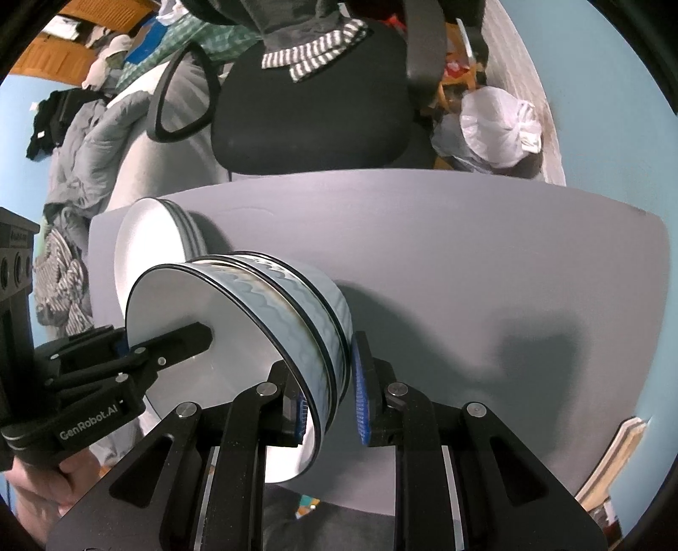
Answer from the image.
Can the camera see the black office chair right now? Return a boolean. Answer: True
Compare the depth of the surface at [482, 167] and the surface at [489, 356]; which is closer to the camera? Answer: surface at [489, 356]
For the log: distance between the surface at [329, 241] and the white plastic bag at pixel [500, 127], in centimetres? No need to be exact. Leave out the unit. Answer: 52
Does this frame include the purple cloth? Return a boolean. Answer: False
Range to the striped cloth at pixel [314, 55], in centimetres? No need to be exact. Leave out the unit. Answer: 41
